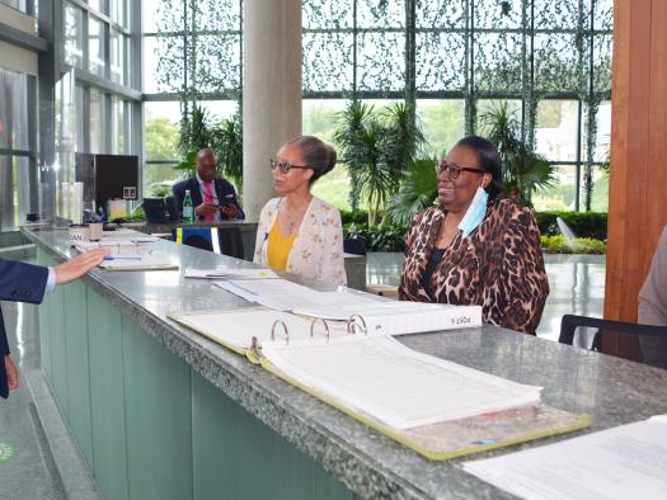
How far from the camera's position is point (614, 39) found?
384cm

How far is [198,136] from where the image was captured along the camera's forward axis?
47.6 ft

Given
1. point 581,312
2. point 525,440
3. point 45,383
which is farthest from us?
point 581,312

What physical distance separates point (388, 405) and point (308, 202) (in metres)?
2.62

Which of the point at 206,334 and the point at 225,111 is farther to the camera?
the point at 225,111

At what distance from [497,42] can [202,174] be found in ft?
30.7

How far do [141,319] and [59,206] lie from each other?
11.6 feet

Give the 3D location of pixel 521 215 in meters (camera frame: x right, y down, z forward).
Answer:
(0.68, -0.13, 2.76)

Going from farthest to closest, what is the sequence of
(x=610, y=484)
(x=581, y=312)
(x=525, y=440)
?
(x=581, y=312) → (x=525, y=440) → (x=610, y=484)

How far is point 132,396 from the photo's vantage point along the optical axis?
2441 mm

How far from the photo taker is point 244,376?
1.15 meters

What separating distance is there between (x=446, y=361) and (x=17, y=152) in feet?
41.0

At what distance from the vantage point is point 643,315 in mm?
2810

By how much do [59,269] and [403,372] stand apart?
4.76 ft

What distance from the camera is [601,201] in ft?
51.0

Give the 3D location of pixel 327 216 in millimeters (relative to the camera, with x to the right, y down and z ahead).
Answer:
(-29, -152, 3401)

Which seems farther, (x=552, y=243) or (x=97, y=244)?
(x=552, y=243)

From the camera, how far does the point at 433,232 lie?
9.80 feet

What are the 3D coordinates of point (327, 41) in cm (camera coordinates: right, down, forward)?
(-13, -426, 1535)

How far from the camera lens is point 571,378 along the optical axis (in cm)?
116

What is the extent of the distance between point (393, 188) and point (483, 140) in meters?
11.1

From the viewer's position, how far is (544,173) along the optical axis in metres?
13.7

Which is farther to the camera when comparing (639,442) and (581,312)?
(581,312)
